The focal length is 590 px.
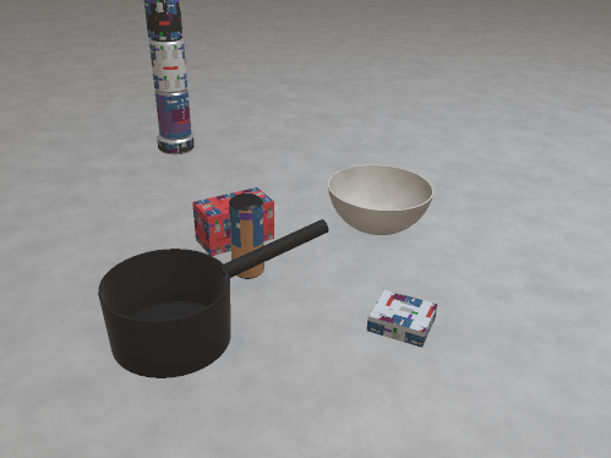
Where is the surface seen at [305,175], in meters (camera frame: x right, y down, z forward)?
(0.001, -0.119, 1.328)

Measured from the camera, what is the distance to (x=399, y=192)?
1179mm

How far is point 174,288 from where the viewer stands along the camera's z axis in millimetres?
894

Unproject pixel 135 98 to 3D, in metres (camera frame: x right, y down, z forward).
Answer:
(-0.499, -0.383, 1.768)

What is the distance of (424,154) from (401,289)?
0.591m

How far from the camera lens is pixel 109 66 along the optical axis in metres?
2.060

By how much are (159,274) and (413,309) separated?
0.377 meters

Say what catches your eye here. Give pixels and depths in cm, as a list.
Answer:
- pot (175, 296): 90.2 cm
- can (163, 11): 125.9 cm

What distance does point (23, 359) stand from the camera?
31.28 inches

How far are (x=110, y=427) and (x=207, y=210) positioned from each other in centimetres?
41.7

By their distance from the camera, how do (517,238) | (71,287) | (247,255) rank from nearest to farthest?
(247,255) → (71,287) → (517,238)

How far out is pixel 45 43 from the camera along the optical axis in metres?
2.317

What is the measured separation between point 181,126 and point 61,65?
917 mm

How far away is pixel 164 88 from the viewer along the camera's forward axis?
1.337 m

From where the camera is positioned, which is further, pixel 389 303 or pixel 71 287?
pixel 71 287

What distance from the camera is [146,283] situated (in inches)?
34.38

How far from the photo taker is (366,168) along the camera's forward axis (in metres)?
1.185

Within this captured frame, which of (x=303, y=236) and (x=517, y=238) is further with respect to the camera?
(x=517, y=238)
